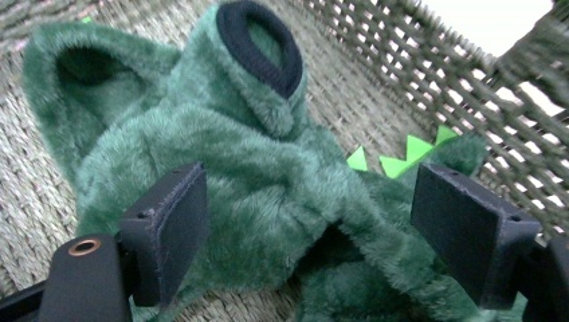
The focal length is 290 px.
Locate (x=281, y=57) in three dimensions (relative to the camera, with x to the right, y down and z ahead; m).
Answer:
(-0.002, -0.047, 0.131)

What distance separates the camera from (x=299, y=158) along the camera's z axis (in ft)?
0.405

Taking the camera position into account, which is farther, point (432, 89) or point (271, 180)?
point (432, 89)

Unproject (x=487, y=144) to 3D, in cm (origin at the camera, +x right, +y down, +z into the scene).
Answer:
(10.8, -0.9, 15.4)

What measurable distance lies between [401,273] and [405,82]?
115 millimetres

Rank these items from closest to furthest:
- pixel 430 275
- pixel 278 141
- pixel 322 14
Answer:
pixel 430 275 → pixel 278 141 → pixel 322 14

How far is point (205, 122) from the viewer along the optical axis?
0.407ft

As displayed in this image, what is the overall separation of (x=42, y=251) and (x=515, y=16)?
0.356 m

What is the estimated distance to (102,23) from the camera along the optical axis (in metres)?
0.218

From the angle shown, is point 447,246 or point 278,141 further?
point 278,141

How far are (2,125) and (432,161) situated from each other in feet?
0.902

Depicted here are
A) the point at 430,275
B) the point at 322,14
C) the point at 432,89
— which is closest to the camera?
the point at 430,275

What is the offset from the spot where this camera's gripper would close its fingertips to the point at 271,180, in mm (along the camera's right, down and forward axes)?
(-15, 1, 9)

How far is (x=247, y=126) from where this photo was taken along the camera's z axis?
12.9 cm

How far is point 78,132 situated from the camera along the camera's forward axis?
15.4cm

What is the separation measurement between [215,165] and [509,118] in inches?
5.35

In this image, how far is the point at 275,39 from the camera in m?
0.131

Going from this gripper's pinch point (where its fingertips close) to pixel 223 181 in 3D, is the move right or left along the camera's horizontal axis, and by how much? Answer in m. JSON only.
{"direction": "left", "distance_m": 0.036}

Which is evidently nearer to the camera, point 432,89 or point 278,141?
point 278,141

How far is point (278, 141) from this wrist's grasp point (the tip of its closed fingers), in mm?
27

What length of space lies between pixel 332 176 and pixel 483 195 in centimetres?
5.8

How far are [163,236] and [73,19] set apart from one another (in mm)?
233

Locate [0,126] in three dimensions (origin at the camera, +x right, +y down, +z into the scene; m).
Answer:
(-0.190, -0.023, 0.193)

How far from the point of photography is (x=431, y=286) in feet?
0.352

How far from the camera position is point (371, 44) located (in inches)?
7.21

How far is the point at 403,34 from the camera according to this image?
0.508 ft

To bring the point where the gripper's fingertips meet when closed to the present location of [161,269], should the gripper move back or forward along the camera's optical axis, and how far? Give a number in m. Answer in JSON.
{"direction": "back", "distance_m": 0.047}
